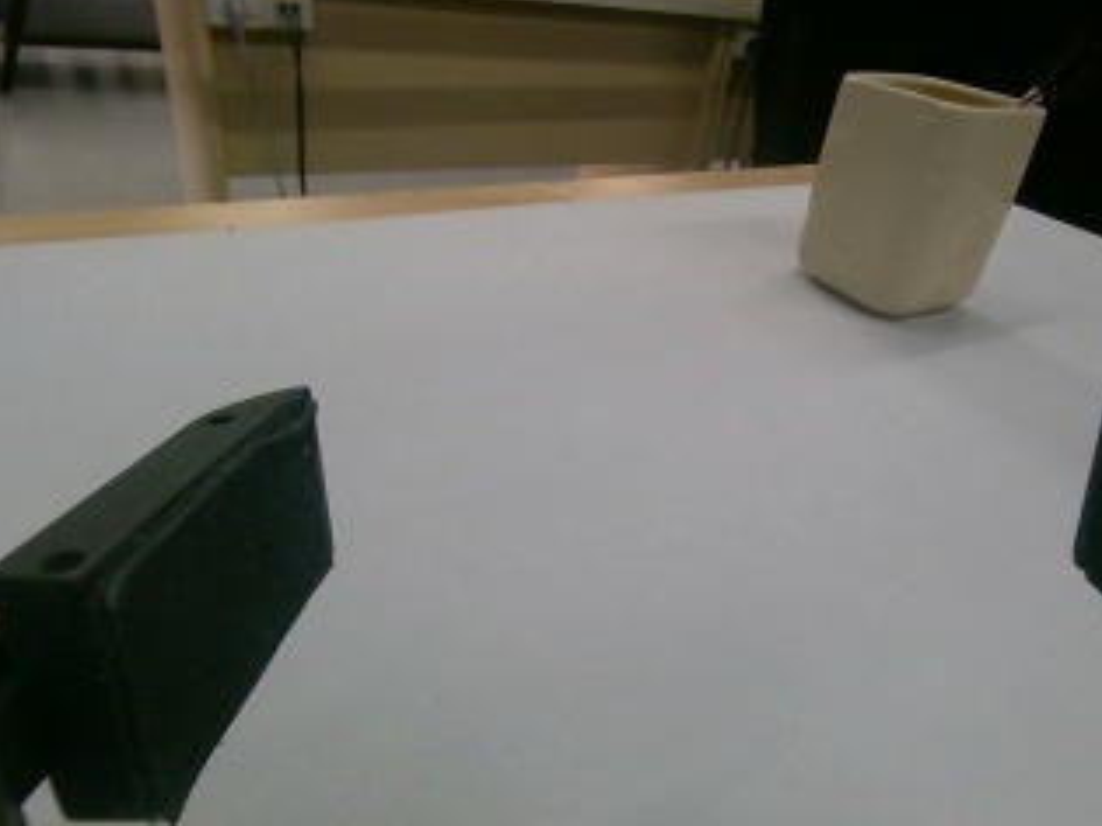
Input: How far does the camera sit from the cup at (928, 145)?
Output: Roughly 13.7 inches.
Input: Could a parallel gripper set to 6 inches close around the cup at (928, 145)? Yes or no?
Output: Yes.
